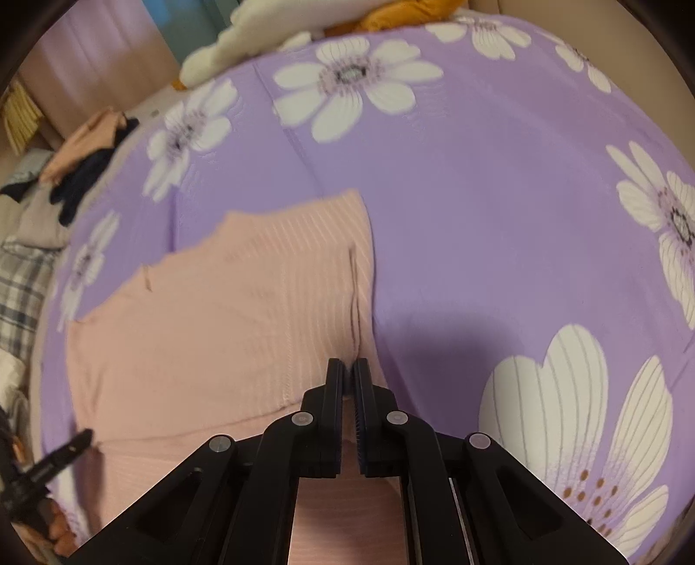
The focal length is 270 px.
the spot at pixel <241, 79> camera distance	31 cm
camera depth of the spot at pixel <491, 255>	15 cm
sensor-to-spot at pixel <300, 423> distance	7 cm
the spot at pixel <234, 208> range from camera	23 cm
